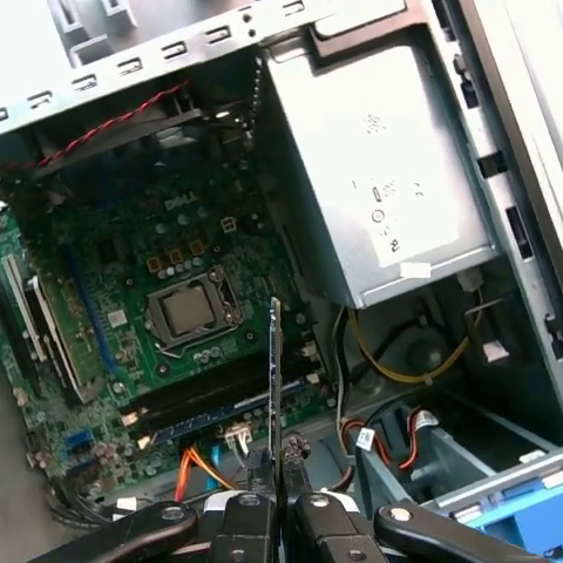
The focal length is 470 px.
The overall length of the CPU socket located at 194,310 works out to 7.2 centimeters.
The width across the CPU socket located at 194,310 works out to 4.7 centimeters.
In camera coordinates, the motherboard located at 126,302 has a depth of 37.3 centimeters.
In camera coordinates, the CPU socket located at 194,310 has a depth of 36.9 centimeters.
